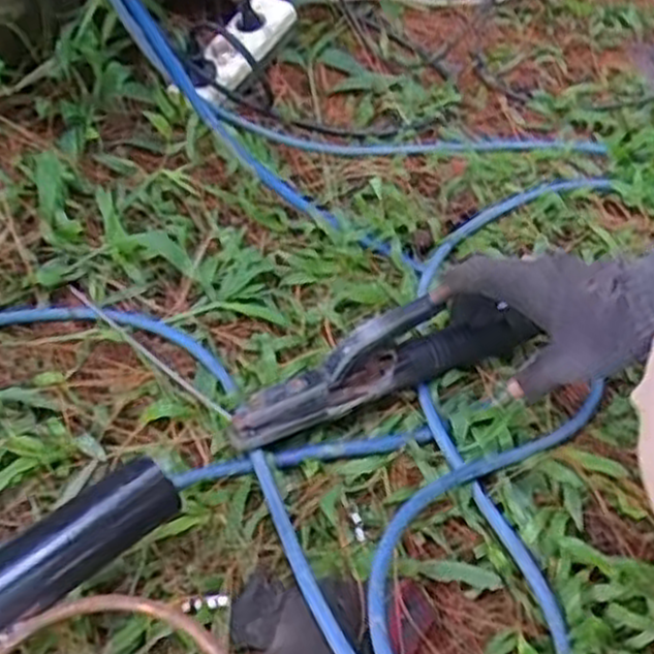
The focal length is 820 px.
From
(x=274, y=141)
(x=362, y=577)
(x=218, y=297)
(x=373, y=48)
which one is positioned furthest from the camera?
(x=373, y=48)

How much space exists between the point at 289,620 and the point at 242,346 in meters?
0.242

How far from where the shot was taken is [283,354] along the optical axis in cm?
68.8

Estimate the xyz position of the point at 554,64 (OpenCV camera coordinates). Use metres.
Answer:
(0.279, -0.322, 1.001)

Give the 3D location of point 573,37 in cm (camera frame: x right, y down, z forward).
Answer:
(31.4, -36.8, 103.7)

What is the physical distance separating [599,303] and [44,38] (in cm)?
59.3

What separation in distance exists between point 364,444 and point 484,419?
9.8cm

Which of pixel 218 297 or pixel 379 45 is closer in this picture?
pixel 218 297

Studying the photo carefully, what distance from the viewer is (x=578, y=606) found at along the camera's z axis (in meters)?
0.552

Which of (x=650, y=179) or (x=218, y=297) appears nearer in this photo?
(x=218, y=297)

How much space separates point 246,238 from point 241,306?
0.283ft

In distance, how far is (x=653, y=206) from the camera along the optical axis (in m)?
0.841

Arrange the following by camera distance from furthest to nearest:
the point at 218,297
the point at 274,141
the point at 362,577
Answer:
1. the point at 274,141
2. the point at 218,297
3. the point at 362,577

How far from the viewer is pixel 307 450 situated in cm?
63.4

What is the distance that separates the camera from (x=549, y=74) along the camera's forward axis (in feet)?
3.247

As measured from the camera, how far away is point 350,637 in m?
0.540

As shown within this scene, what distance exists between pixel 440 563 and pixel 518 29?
0.733 m

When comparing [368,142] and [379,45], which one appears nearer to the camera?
[368,142]

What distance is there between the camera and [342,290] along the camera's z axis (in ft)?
2.347

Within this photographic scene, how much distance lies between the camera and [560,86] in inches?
38.45

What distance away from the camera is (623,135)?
2.999 feet

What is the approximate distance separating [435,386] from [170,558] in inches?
9.55

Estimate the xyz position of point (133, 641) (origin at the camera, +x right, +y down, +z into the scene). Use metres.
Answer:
(-0.119, 0.192, 0.511)
